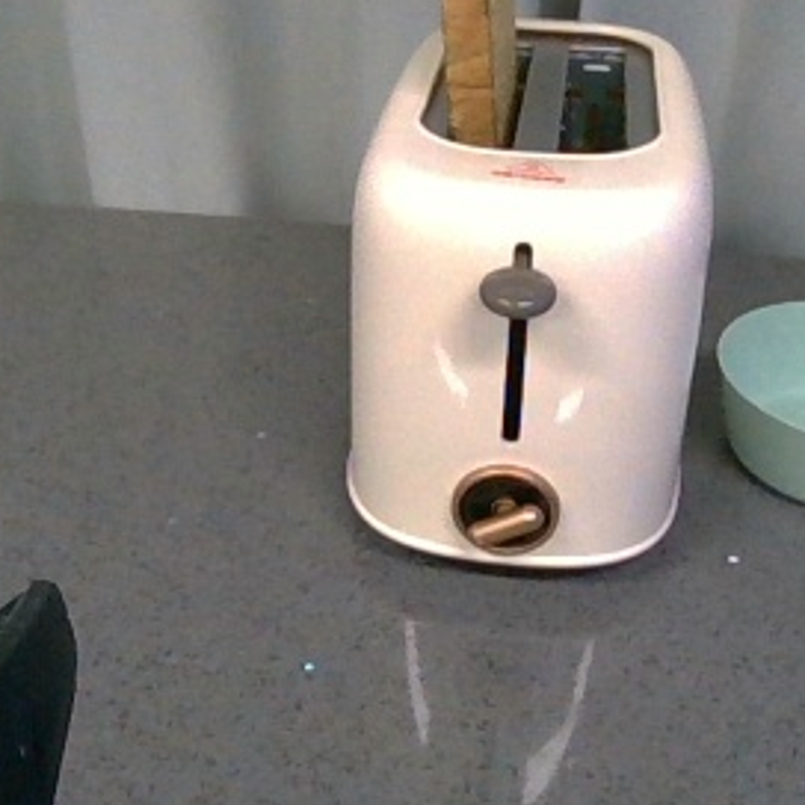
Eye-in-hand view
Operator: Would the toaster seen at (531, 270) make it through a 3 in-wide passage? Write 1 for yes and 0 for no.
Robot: 0
